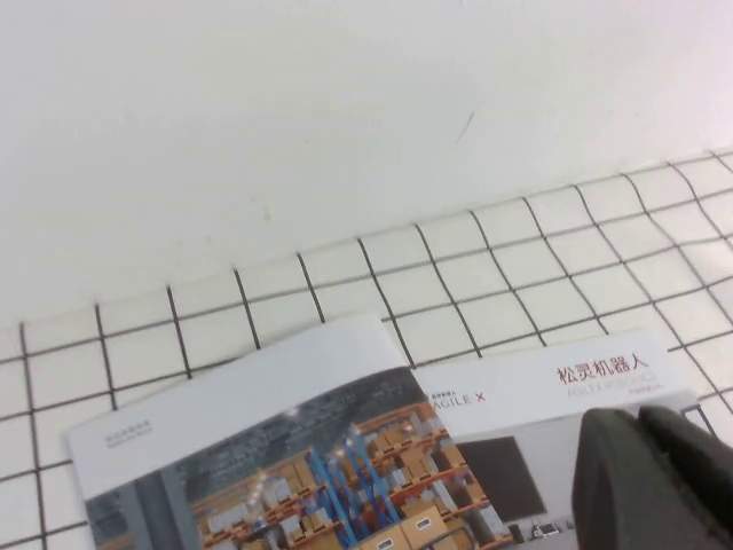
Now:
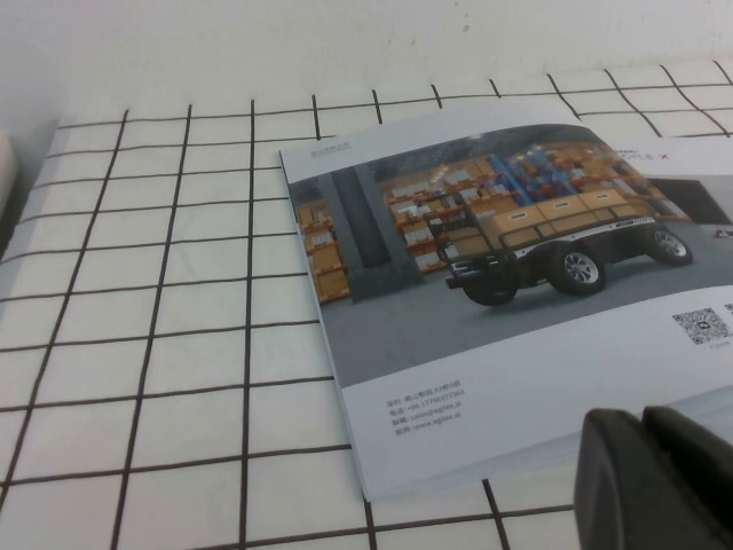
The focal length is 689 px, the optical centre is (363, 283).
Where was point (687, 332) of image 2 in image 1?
out of view
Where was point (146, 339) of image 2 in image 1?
out of view
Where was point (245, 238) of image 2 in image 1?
out of view
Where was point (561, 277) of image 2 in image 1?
out of view
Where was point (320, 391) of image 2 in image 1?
out of view
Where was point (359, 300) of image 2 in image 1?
out of view
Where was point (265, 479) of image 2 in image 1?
out of view
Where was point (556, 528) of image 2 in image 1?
out of view
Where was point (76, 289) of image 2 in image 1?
out of view
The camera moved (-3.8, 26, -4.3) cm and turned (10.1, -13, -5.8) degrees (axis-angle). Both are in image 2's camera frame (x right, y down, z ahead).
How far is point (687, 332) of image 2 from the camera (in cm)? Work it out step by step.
Same point in image 1: out of view, so can't triangulate
Depth by eye ≈ 33.1 cm
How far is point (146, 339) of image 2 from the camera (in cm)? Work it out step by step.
Same point in image 1: out of view, so can't triangulate
Depth by eye ≈ 35.2 cm
